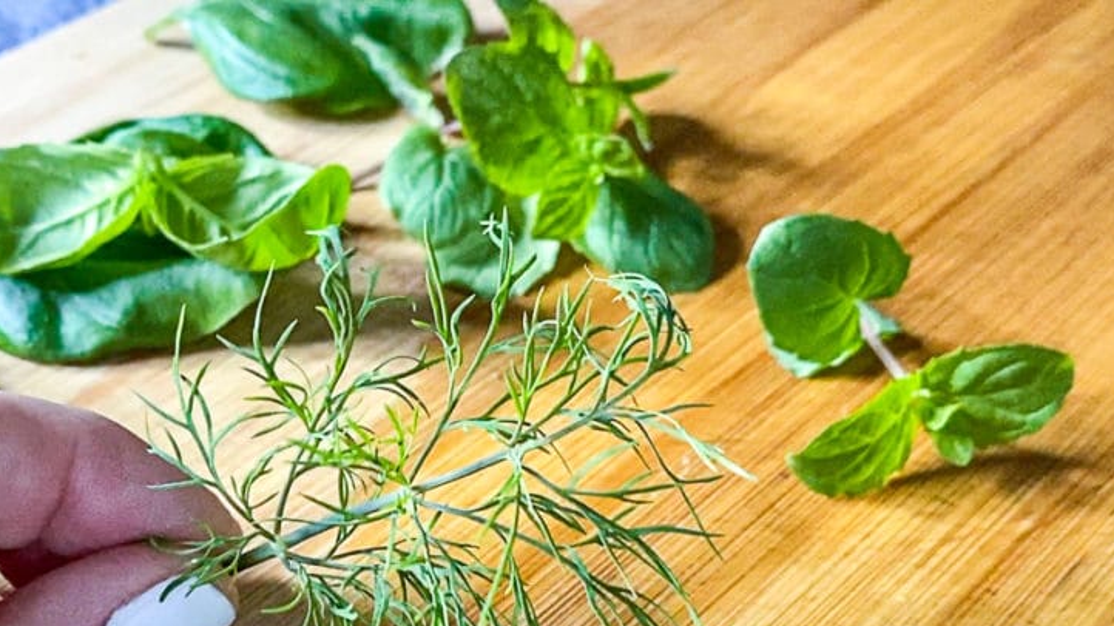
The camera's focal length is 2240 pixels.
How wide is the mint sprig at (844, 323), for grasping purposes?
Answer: Around 1.7 inches
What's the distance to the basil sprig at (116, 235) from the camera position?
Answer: Around 12.6 inches
